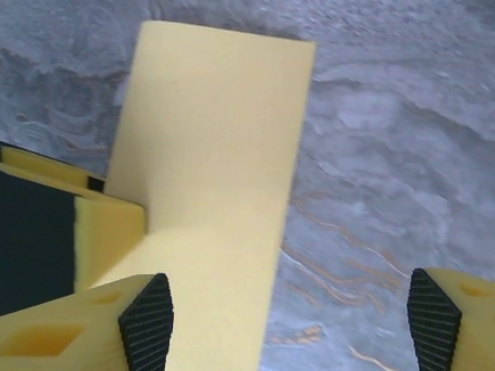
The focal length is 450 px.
the paper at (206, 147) left or right of hand: left
fingers to the paper forward along the gripper's axis (centimeters): 10.7
